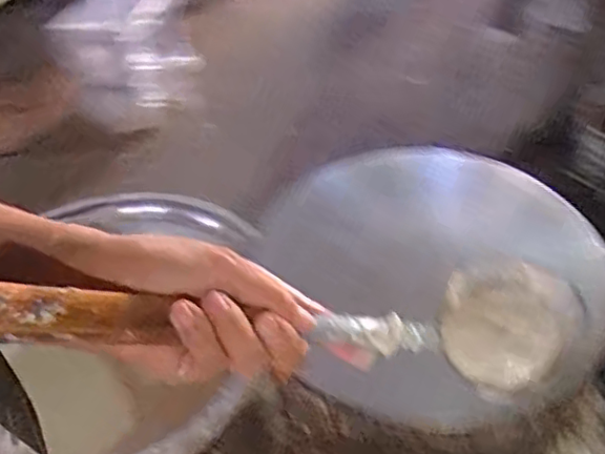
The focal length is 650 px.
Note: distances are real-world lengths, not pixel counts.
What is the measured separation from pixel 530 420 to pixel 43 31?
261.1cm

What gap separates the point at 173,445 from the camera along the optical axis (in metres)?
0.733

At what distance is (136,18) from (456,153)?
6.072 feet

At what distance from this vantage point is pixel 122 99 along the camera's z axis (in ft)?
8.543

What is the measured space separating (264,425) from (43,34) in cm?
224.7

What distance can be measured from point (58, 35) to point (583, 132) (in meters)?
1.964

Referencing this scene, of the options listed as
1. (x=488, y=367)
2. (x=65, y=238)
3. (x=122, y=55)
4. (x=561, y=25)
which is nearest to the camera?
(x=65, y=238)

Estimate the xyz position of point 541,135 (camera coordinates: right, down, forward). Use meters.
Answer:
(0.849, -0.327, 2.277)

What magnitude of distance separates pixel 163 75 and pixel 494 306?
7.072ft

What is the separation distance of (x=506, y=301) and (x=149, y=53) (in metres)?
2.192

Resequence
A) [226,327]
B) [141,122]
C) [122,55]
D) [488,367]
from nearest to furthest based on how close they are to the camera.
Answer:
[226,327] → [488,367] → [122,55] → [141,122]

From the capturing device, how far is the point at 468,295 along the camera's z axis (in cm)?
43.9

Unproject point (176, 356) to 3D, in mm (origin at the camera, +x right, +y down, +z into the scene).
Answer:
(-68, 70, 356)

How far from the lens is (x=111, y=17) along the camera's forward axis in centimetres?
235.2

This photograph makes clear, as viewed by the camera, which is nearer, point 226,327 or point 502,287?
point 226,327

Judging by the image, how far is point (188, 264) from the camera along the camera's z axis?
0.351 m

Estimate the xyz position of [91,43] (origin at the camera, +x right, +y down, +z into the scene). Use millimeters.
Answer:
(-787, -687, 2487)

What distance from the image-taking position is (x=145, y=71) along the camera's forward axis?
93.91 inches

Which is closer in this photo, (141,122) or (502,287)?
(502,287)

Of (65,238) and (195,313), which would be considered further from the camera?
(65,238)

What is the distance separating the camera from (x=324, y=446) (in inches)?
29.37

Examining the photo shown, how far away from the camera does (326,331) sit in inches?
15.45

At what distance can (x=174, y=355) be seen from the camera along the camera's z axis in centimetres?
35.6
